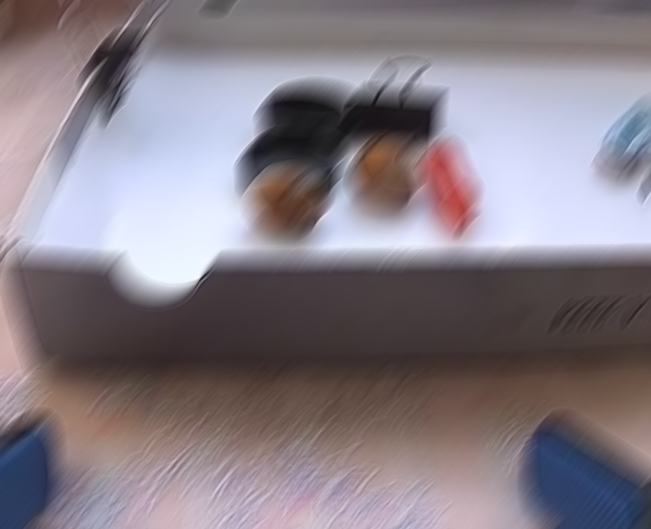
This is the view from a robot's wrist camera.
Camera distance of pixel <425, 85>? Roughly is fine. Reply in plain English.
321 mm or so.

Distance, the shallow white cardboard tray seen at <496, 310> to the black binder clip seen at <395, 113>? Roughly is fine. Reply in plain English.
Estimated: 122 mm.

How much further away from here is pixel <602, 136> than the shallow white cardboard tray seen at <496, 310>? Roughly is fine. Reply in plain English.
About 120 mm.

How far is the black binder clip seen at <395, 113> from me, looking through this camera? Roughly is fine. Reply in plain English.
Approximately 268 mm.

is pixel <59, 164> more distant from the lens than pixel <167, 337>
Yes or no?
Yes

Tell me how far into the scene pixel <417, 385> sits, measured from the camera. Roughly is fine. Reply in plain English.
174 mm.

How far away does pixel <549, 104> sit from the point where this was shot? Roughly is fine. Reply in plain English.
It's 310 mm away.

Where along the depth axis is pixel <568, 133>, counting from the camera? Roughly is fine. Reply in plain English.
Pixel <568, 133> sits about 287 mm away.

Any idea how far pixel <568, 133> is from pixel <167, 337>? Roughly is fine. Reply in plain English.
The distance is about 195 mm.

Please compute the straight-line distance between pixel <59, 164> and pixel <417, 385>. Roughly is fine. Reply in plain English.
My estimate is 116 mm.

